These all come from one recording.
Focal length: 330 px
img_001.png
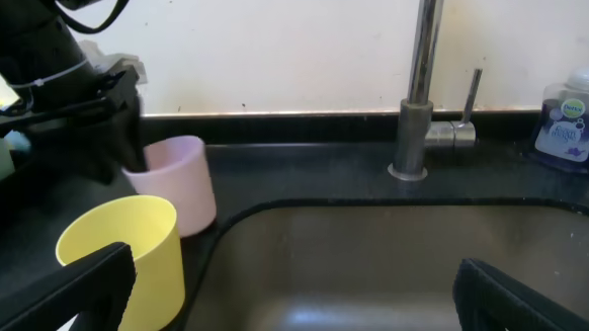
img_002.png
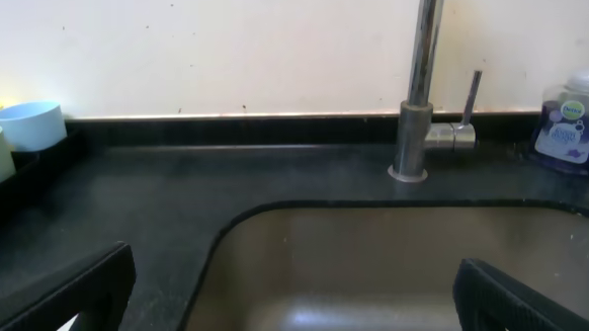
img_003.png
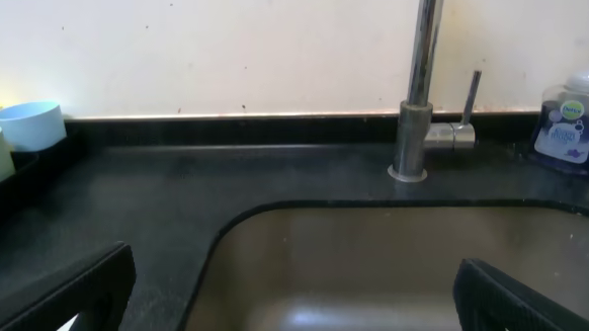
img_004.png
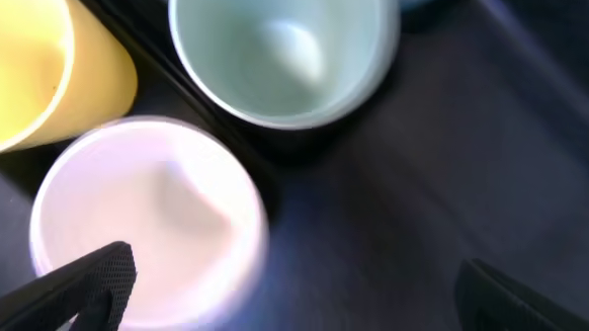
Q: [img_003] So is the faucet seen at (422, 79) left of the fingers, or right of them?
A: right
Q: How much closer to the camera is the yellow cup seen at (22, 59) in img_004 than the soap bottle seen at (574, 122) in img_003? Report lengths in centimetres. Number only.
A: 21.5
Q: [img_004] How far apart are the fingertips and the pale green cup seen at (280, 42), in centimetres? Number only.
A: 15.0
